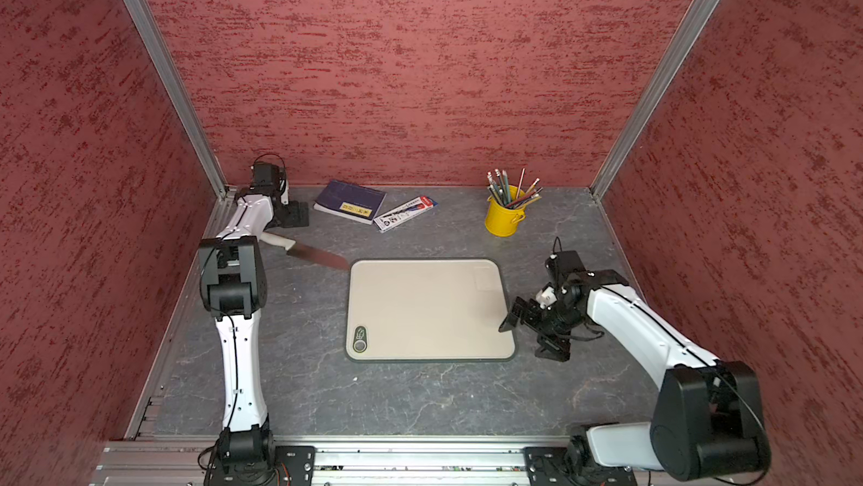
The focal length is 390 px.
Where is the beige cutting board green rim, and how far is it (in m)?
(398, 310), 0.959 m
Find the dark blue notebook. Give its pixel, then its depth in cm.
(359, 204), 117.9 cm
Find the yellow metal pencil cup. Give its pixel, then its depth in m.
(502, 221), 1.071 m
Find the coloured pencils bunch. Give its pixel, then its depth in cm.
(499, 185), 107.2 cm
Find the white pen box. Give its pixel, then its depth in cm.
(415, 207), 116.9 cm
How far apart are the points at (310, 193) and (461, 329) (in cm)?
61.3
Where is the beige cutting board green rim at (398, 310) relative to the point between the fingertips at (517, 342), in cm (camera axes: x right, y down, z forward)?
-25.5, -4.5, 11.2
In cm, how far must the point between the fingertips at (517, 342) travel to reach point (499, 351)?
6.4
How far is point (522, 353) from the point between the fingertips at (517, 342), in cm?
7.3
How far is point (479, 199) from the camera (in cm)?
120.5
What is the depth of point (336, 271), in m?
1.042
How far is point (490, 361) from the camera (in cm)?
89.0
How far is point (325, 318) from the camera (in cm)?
95.6
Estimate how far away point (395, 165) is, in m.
1.208
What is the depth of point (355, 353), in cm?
89.5
